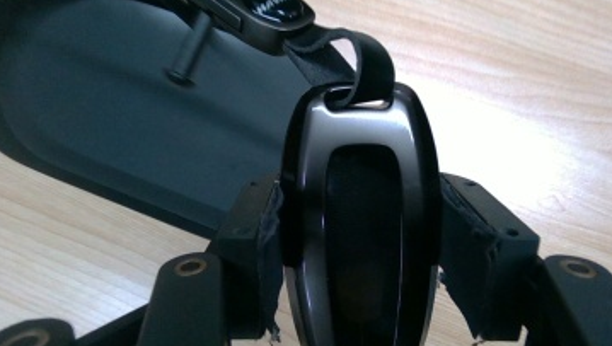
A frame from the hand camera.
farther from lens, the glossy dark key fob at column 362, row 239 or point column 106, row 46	point column 106, row 46
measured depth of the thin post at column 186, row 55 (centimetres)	29.4
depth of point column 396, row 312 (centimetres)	9.3
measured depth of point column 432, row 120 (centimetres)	27.2
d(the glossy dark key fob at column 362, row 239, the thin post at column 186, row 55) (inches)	10.0
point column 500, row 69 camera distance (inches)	10.5
